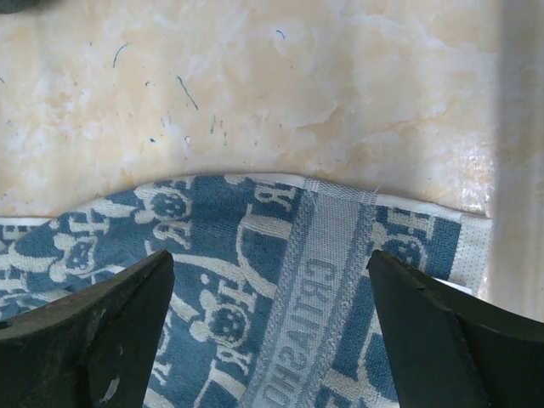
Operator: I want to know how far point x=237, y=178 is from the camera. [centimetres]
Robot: ~21.3 cm
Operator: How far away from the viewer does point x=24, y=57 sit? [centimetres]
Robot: ~26.0 cm
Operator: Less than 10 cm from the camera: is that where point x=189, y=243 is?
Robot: nope
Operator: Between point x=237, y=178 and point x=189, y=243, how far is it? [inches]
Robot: ~2.0 in
